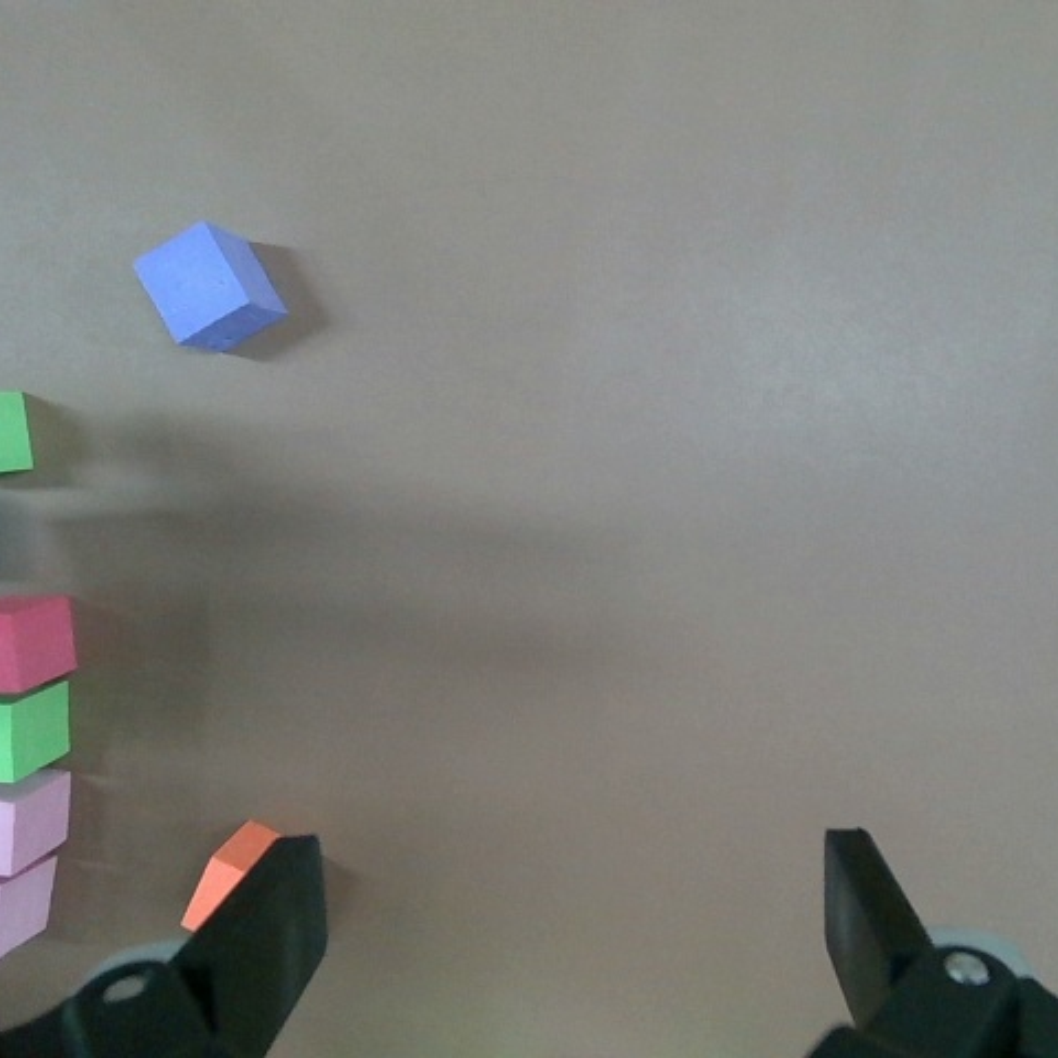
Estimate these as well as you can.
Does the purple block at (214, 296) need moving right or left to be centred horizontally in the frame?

Right.

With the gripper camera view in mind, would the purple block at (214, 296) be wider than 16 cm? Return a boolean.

False

